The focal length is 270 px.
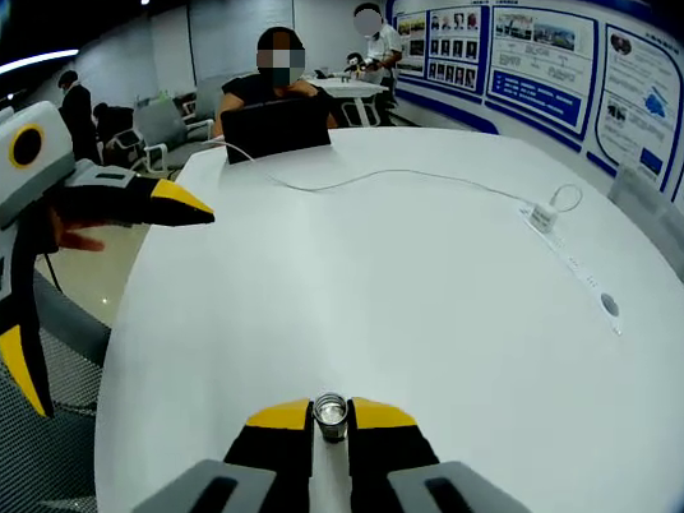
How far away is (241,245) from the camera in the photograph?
0.297 m

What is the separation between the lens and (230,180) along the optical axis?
17.32 inches

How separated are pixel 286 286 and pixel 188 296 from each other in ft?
0.340

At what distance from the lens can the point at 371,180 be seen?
423 mm

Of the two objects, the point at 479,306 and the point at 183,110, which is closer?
the point at 479,306

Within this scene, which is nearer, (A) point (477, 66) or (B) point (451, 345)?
(B) point (451, 345)

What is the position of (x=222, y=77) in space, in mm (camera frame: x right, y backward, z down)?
(-1589, -2821, -2497)

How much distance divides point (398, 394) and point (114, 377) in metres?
0.249

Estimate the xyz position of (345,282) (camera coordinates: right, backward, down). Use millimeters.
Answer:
(3, -253, 25)

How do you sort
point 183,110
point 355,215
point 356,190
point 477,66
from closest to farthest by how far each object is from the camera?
point 355,215 < point 356,190 < point 477,66 < point 183,110

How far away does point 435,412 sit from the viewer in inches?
6.23

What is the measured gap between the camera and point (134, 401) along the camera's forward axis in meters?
0.148

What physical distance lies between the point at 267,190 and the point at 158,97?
4.357 meters

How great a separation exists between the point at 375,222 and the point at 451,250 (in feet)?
0.322

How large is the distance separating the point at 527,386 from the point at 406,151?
50.5 cm

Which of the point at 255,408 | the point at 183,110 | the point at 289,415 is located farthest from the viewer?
the point at 183,110

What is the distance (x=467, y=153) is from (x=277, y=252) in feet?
1.732

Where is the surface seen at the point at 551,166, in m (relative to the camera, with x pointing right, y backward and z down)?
(0.661, -0.622, -0.296)

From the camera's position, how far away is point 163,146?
1470 mm

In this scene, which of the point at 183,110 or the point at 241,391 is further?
the point at 183,110

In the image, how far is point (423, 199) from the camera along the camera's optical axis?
0.378m

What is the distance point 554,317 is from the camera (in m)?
0.215

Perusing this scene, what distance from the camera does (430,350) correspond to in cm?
19.8
